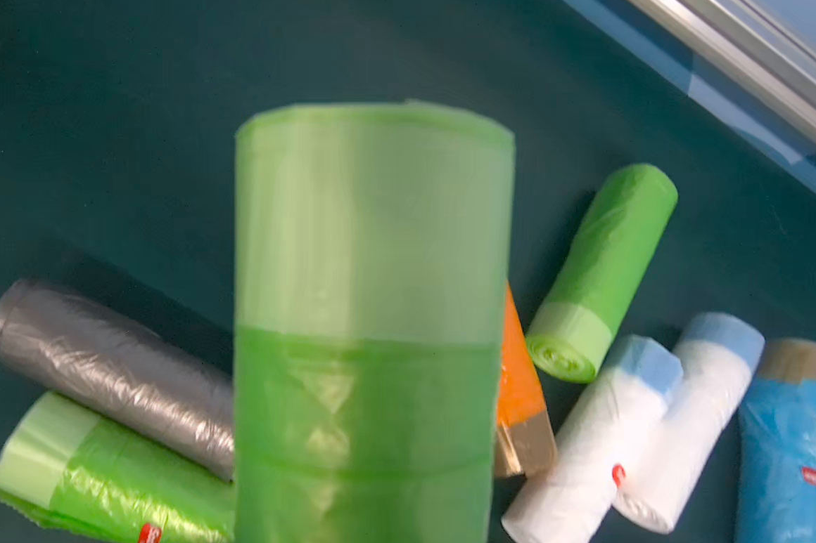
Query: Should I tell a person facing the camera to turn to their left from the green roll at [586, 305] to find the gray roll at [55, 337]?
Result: No.
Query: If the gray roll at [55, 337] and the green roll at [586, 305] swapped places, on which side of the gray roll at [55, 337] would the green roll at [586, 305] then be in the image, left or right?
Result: Left.
